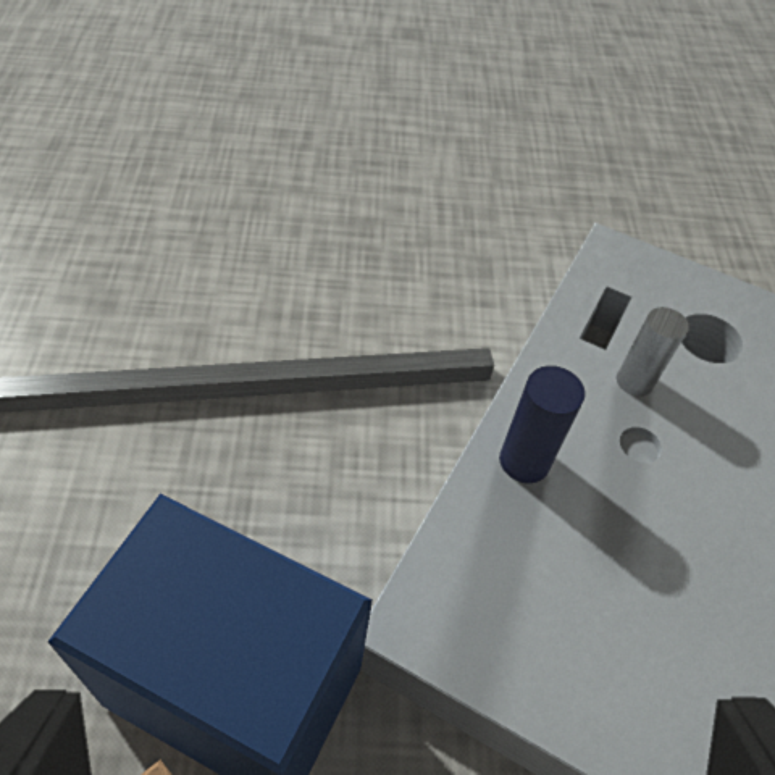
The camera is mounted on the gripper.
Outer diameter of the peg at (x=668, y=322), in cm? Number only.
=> 1.3
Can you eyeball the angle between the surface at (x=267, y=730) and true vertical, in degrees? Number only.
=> 90
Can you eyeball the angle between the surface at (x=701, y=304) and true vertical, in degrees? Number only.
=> 90
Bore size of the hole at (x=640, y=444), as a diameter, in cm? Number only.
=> 1.4
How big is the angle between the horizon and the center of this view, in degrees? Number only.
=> 53
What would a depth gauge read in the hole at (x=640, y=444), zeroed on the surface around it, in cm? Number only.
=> 0.4
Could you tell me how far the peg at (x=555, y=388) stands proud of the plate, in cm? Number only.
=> 3.8
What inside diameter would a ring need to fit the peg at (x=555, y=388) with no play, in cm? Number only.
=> 1.6
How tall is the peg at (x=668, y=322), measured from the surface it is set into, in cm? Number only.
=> 3.0
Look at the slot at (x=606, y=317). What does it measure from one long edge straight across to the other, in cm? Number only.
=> 1.0
